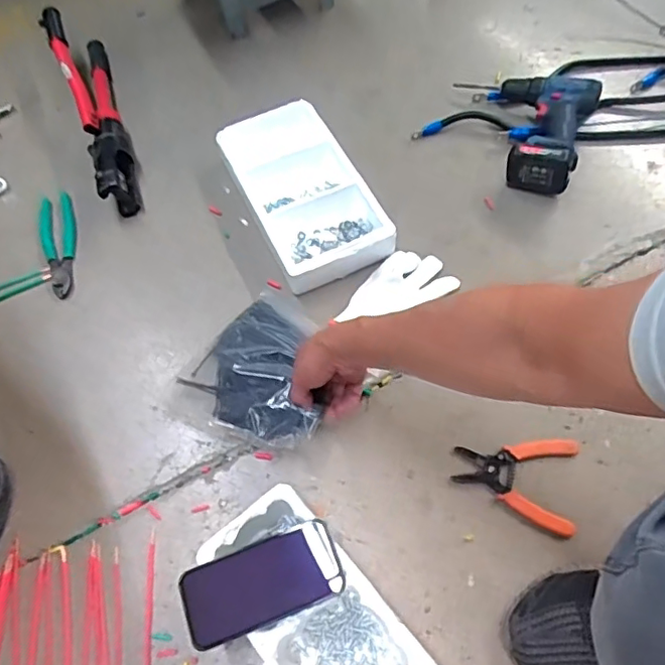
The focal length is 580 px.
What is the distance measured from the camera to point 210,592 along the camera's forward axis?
1.875 feet

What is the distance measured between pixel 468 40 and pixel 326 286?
63.0 cm

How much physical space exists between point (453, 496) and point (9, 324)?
0.665 m

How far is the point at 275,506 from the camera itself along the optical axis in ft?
2.038

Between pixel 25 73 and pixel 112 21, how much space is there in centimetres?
21.3

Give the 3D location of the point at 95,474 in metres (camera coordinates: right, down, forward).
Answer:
(-0.300, 0.179, 0.729)

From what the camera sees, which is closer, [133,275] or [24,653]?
[24,653]

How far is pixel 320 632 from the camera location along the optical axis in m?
0.623

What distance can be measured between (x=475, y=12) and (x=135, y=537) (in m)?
1.120

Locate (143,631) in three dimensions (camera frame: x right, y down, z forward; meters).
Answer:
(-0.210, 0.332, 0.642)

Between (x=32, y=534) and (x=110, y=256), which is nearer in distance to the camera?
(x=32, y=534)

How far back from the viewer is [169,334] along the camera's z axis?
0.821 metres

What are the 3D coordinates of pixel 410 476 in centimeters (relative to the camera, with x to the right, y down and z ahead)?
(9.6, 17.6, 70.9)

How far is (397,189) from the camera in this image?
2.914ft

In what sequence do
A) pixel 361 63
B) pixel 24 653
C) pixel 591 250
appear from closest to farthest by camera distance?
pixel 24 653, pixel 591 250, pixel 361 63

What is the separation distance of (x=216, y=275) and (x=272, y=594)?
1.559 ft

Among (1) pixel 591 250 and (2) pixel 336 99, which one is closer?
(1) pixel 591 250

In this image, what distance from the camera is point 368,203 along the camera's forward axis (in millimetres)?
864

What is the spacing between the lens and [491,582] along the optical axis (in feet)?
2.119

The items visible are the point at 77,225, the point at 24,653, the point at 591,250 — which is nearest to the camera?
the point at 24,653

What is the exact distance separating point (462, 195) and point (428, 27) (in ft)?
1.550

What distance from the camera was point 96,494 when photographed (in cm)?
71.6

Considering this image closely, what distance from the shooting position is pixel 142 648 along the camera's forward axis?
2.077 ft
